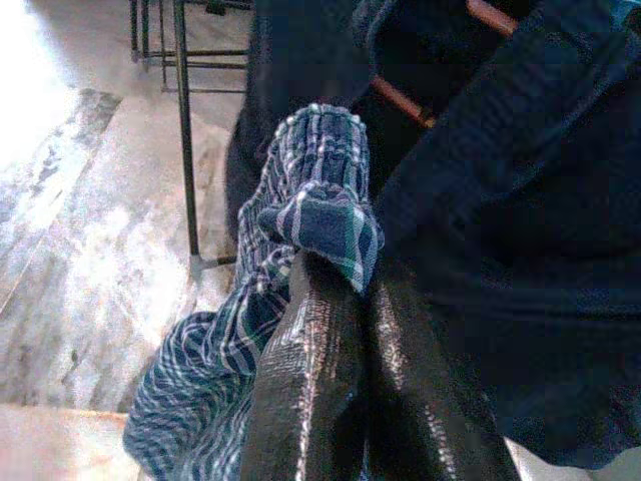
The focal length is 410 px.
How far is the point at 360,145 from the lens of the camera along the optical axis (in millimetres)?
107

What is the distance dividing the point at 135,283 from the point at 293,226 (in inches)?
31.77

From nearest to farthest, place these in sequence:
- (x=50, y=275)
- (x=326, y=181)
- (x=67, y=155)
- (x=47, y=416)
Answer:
(x=326, y=181)
(x=47, y=416)
(x=50, y=275)
(x=67, y=155)

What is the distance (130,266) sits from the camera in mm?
814

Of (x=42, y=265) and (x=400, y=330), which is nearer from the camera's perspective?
(x=400, y=330)

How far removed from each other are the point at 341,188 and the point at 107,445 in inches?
28.20

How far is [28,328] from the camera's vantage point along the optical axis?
698 millimetres

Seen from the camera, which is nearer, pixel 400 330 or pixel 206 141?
pixel 400 330

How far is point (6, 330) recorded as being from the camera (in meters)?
0.687

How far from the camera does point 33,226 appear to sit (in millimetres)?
811

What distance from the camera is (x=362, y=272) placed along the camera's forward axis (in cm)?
7.3

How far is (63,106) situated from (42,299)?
554mm

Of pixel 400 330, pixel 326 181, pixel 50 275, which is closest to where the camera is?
pixel 400 330

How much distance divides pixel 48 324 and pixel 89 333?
70 mm

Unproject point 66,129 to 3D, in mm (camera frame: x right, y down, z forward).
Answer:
(-628, -268, 983)

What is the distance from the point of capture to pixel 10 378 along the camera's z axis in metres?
0.648

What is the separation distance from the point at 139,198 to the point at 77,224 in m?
0.137

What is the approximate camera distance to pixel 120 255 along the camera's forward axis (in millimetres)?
822

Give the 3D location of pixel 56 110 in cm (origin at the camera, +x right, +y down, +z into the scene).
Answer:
(-67.1, -32.4, 101.2)

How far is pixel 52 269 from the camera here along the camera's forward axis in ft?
2.523

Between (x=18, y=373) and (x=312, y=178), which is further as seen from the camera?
(x=18, y=373)

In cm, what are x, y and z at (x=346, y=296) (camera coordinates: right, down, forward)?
(0.4, 0.9, 6.8)

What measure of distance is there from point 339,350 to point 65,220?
94.7 cm
